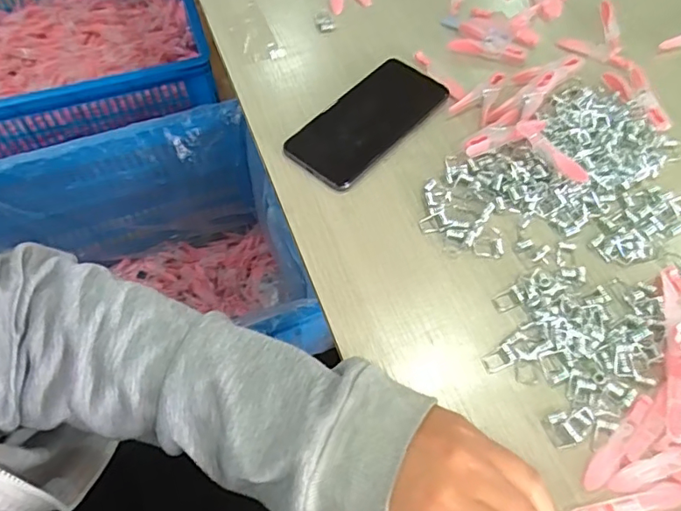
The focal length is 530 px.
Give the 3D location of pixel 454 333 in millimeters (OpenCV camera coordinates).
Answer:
(84, 58, 392)

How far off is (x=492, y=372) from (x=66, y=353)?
28.1cm

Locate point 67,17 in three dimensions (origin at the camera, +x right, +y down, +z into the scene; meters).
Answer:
(-0.644, -0.561, 1.254)

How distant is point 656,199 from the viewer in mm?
460

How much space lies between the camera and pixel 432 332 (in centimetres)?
39.4

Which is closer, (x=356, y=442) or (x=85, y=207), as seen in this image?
(x=356, y=442)

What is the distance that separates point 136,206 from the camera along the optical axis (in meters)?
1.149

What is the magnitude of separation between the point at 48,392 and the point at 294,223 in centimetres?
21.1

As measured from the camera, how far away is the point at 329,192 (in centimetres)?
46.0

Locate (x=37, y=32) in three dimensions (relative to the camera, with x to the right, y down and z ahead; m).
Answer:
(-0.708, -0.520, 1.239)

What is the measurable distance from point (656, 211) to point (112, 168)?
89.5cm

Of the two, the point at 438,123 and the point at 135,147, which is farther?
the point at 135,147

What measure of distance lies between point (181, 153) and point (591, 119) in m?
0.756

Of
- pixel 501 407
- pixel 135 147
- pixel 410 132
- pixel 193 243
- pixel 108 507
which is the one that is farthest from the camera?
pixel 193 243

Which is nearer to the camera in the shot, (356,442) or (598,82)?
(356,442)

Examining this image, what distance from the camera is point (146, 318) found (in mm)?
341

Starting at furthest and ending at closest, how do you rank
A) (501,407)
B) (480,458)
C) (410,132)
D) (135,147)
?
(135,147) → (410,132) → (501,407) → (480,458)

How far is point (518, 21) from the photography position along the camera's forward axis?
0.578 metres

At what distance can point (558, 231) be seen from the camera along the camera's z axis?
44.1cm

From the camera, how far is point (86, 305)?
0.339 meters

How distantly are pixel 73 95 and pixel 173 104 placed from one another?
0.712 feet

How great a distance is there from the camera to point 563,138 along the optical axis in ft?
1.600

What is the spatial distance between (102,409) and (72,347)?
0.148 feet
